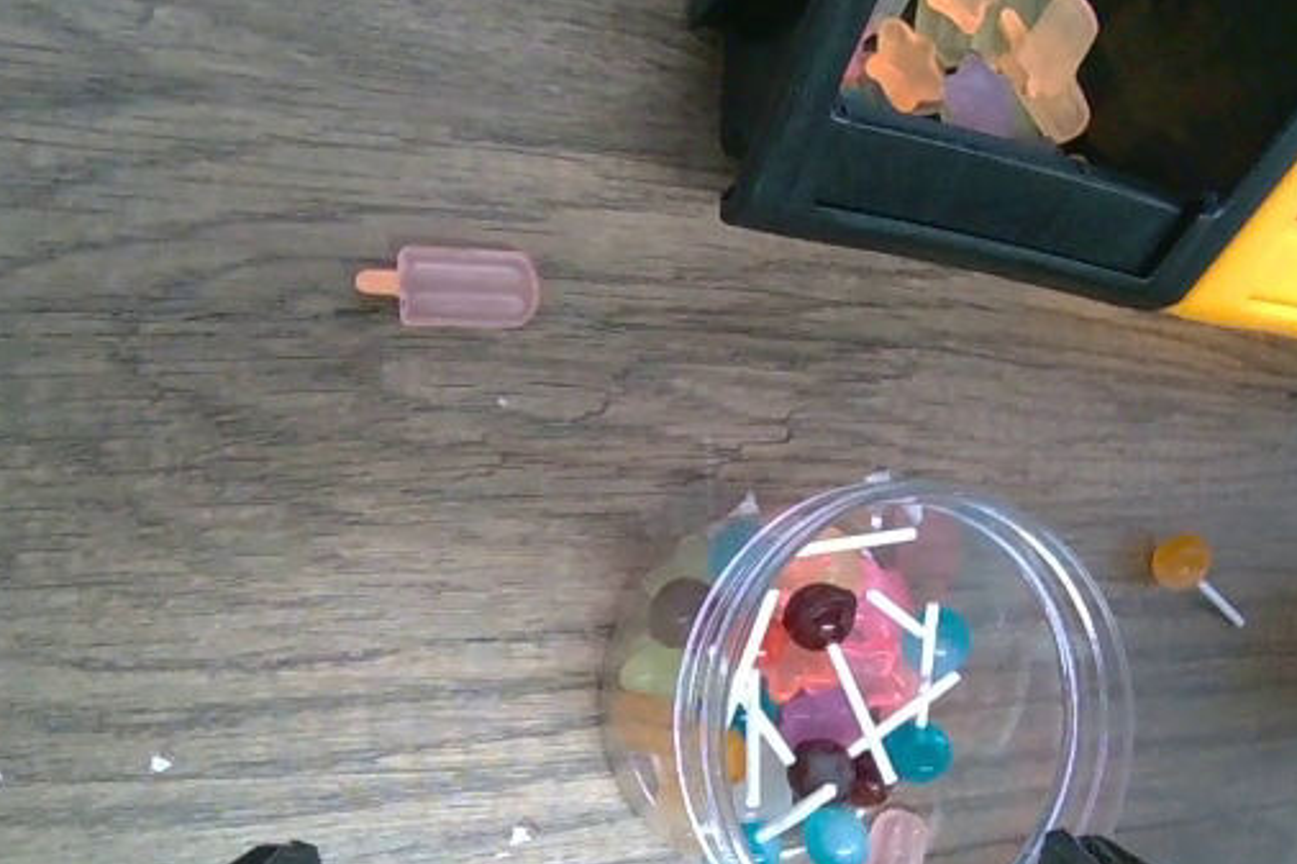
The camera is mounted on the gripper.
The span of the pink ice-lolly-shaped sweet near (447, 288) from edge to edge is 16 millimetres.
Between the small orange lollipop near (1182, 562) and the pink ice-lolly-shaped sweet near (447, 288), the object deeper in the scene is the small orange lollipop.
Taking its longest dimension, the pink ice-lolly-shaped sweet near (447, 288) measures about 36 millimetres.
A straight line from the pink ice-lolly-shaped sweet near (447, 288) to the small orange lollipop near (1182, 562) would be 207 millimetres long.
